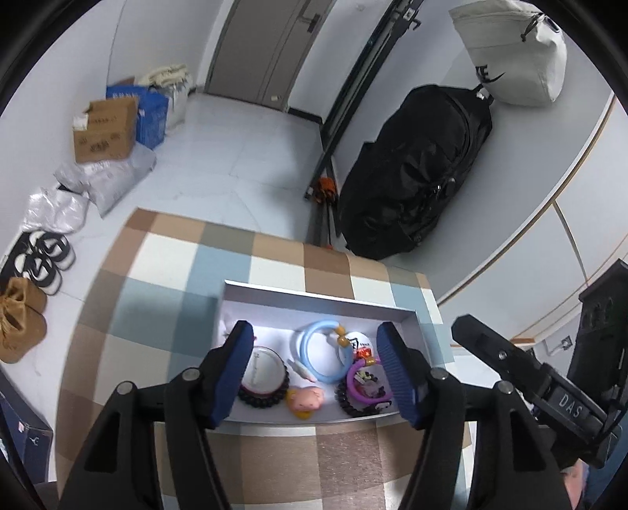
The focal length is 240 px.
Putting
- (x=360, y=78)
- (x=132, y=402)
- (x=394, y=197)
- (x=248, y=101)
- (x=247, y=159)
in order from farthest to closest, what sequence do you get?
(x=248, y=101) → (x=360, y=78) → (x=247, y=159) → (x=394, y=197) → (x=132, y=402)

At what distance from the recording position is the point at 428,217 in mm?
442

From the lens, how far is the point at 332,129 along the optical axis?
177.7 cm

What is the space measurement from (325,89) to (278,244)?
2.262 meters

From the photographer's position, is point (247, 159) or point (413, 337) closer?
point (413, 337)

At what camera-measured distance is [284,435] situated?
16.1 centimetres

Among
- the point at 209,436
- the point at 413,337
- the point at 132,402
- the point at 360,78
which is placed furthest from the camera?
the point at 360,78

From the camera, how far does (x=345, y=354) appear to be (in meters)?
0.221

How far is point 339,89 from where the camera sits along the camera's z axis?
71.91 inches

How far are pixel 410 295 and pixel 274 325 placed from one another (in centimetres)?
21.0

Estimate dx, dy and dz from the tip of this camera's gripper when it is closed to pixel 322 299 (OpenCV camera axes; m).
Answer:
(0.007, -0.010, 0.060)

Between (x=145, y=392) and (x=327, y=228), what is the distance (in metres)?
1.004

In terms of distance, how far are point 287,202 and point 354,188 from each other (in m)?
0.576

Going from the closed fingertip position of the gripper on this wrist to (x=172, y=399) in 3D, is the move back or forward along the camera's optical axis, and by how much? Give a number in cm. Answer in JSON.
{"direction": "back", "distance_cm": 7.4}

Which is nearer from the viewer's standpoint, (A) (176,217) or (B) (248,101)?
(A) (176,217)

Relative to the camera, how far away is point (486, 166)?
0.363 meters

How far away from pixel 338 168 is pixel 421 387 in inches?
52.25

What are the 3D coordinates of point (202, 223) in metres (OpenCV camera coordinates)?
(-0.133, -0.052, 0.266)

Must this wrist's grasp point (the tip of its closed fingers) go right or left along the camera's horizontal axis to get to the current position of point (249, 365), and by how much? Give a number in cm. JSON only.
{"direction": "left", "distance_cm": 5.2}

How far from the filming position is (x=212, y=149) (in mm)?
1139

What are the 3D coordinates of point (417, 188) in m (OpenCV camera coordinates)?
(0.196, -0.149, 0.409)

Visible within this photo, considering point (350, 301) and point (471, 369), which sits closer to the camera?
point (350, 301)

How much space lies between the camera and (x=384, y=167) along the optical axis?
45.2 cm

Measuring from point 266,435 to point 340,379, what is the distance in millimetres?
86

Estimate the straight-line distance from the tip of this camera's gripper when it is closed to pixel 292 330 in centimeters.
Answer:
10.1

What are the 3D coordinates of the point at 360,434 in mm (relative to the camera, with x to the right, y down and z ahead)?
(44, 154, 182)

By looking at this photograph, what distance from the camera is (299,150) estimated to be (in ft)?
4.955
